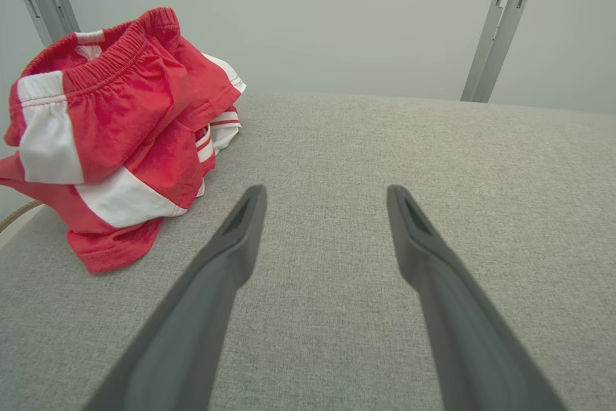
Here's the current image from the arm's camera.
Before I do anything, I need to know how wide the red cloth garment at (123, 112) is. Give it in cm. 15.7 cm
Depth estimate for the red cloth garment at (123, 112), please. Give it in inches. 8.2 in
